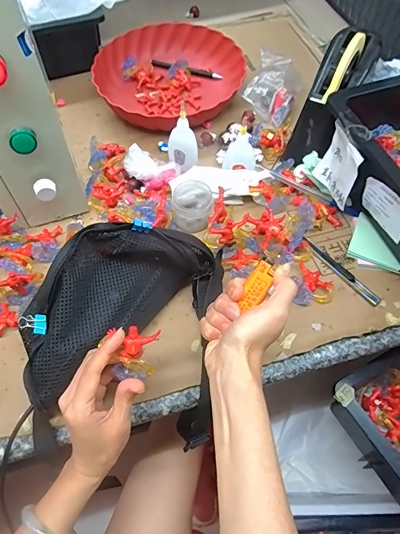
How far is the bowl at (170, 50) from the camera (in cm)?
63.6
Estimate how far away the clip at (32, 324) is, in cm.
37.9
